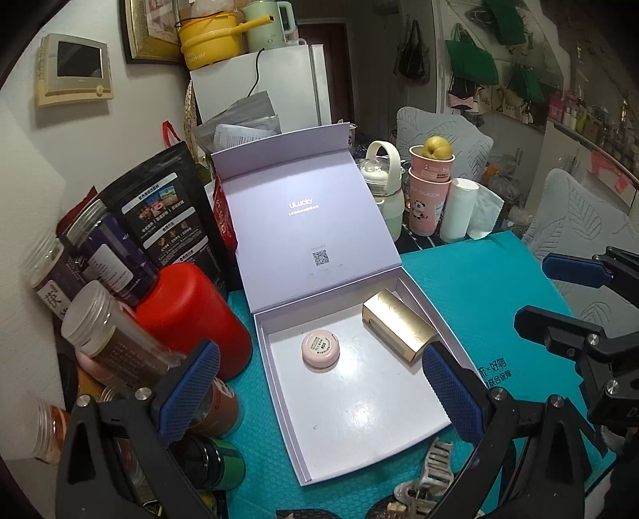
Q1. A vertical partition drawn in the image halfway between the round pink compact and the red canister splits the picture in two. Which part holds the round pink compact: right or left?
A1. Right

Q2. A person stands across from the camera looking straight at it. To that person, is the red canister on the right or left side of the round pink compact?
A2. Right

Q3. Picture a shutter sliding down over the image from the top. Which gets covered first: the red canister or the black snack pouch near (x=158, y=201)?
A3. The black snack pouch

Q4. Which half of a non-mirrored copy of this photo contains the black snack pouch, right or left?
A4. Left

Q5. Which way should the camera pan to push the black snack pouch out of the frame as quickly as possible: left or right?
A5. Right

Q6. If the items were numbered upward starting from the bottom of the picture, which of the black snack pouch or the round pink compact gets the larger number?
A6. The black snack pouch

